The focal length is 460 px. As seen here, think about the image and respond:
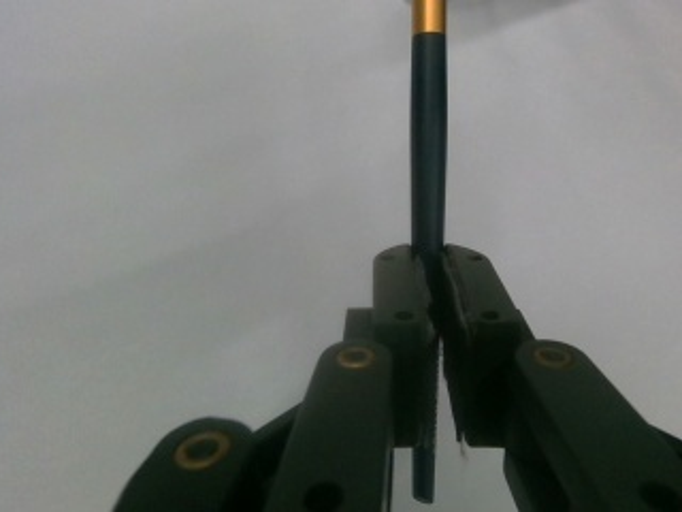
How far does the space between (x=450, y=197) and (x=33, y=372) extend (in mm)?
145

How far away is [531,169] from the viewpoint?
18.5 centimetres

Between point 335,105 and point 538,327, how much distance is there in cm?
11.4

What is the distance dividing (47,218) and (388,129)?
0.394 feet

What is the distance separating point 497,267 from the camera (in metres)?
0.169

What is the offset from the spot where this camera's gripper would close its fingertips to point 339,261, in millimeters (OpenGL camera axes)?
(-20, 6, -49)

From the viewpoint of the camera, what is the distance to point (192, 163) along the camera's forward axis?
0.165 metres

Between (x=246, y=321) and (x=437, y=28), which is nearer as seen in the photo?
(x=437, y=28)

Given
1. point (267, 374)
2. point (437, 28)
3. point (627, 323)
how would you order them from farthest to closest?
point (627, 323) → point (267, 374) → point (437, 28)

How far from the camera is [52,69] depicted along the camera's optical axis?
6.65 inches

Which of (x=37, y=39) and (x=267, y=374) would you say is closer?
(x=267, y=374)

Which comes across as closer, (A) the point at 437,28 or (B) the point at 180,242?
(A) the point at 437,28

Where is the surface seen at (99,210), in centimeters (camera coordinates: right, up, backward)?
(-7.7, 1.5, -15.6)

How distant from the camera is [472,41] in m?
0.203

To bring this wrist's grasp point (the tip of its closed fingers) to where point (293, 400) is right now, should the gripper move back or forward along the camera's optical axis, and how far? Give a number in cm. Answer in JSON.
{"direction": "forward", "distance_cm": 3.3}

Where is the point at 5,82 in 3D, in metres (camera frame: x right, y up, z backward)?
(-0.112, 0.058, -0.165)

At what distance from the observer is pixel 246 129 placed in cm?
17.2

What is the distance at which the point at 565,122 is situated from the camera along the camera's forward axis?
0.196 metres

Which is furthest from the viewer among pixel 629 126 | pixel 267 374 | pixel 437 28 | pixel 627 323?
pixel 629 126

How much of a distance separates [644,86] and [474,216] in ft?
0.400

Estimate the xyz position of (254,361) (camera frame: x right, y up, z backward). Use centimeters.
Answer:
(-2.6, -3.3, -14.7)

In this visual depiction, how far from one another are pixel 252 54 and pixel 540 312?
14.8 cm

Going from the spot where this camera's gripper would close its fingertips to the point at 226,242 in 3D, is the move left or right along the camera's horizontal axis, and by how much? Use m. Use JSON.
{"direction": "left", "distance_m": 0.058}

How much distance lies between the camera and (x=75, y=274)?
0.148m

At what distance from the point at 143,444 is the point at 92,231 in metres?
0.067

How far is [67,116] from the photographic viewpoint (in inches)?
6.47

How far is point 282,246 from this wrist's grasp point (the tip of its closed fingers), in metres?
0.063
